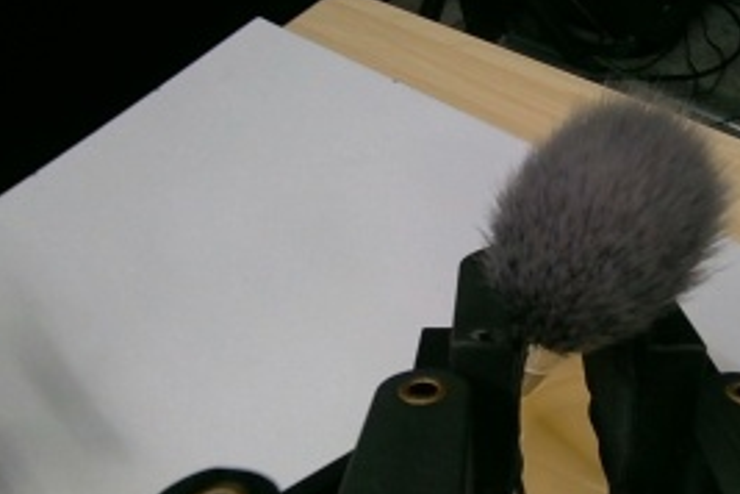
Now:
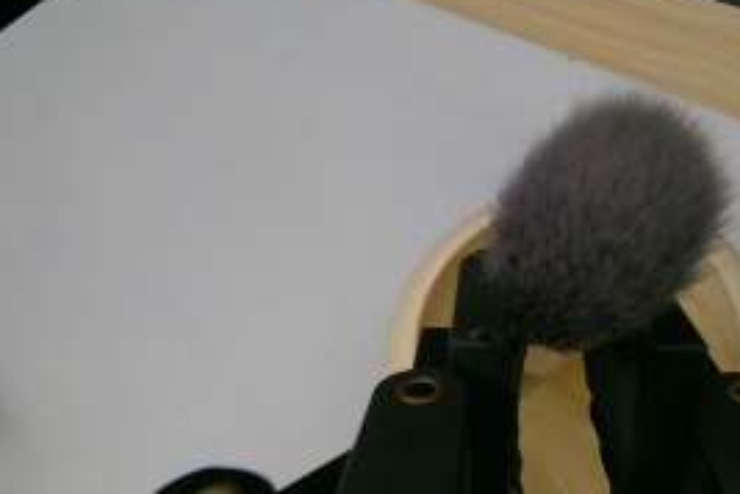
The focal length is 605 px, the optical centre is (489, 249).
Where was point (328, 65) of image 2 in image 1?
[392, 165]
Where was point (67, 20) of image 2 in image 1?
[175, 108]
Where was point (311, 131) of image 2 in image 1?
[377, 221]
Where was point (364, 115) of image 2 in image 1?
[421, 210]
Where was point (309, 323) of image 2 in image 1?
[371, 382]
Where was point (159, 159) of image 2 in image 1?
[250, 235]
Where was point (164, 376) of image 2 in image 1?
[253, 417]
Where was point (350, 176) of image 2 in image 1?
[408, 262]
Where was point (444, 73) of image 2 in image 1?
[489, 180]
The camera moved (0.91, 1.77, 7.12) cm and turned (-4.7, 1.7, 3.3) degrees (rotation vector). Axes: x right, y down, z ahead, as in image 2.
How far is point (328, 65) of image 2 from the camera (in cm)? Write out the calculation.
Same point in image 1: (392, 165)
Lens distortion: small
With the camera's turn undone = (392, 165) rotated by (4.7, -1.7, -3.3) degrees = (366, 120)
Shift in y = 120 − 65 = 55 px
Pixels from centre = 120 − 249 = -129 px
Depth = (focal length × move down − pixels from centre × move ahead) / shift = (605 × 1.77 − (-129) × 7.12) / 55 = (1070.85 − (-918.48)) / 55 = 1989.33 / 55 = 36.2 cm
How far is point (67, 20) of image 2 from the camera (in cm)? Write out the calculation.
Same point in image 1: (175, 108)
Lens distortion: small
With the camera's turn undone = (175, 108) rotated by (4.7, -1.7, -3.3) degrees = (135, 72)
Shift in x = 135 − 67 = 68 px
Pixels from centre = 135 − 489 = -354 px
Depth = (focal length × move right − pixels from centre × move ahead) / shift = (605 × 0.91 − (-354) × 7.12) / 68 = (550.55 − (-2520.48)) / 68 = 3071.03 / 68 = 45.2 cm
